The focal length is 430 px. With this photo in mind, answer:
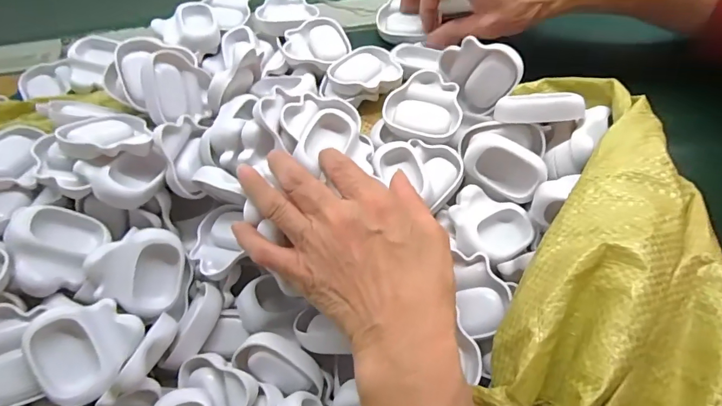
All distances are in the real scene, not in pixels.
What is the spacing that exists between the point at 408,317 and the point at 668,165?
0.176 meters

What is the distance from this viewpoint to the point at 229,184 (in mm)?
315

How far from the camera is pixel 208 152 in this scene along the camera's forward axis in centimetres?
34.4

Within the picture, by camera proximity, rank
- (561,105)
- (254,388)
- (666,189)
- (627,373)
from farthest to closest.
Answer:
(561,105) > (254,388) > (666,189) > (627,373)

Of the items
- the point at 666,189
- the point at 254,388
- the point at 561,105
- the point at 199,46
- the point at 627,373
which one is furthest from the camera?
the point at 199,46

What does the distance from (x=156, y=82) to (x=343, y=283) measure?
228mm

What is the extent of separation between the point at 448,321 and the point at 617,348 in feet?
0.258

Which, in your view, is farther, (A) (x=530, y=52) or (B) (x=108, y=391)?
(A) (x=530, y=52)

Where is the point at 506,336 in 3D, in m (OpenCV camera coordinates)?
(0.080, 0.073, 0.235)

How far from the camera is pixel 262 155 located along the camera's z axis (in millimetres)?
338

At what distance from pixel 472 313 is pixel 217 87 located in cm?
26.9

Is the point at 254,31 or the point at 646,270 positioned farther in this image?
the point at 254,31

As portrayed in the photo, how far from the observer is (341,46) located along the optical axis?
41.0 cm

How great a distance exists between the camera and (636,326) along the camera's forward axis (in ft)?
0.661

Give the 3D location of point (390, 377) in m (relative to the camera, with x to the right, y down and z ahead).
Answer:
(0.015, 0.088, 0.217)

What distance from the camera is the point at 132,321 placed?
29.1 centimetres

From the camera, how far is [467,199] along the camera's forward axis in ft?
1.072

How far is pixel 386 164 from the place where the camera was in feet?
1.146

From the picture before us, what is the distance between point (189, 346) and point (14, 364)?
0.335 ft

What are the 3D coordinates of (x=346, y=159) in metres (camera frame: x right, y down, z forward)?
(-0.010, -0.028, 0.277)

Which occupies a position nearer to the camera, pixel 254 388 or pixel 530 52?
pixel 254 388

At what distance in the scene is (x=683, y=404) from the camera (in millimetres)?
204

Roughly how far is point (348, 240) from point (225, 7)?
33.6 centimetres
